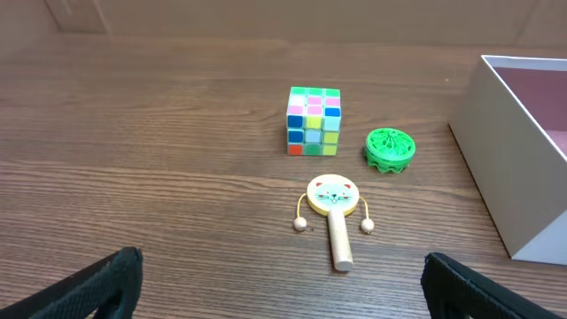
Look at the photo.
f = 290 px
- Because of the green round toy, which side of the frame is the risky lane, right or left?
(A) left
(B) right
- (B) right
- Which way should the green round toy slide to get farther from the centre of the photo, right or left?
(A) right
(B) left
- (A) right
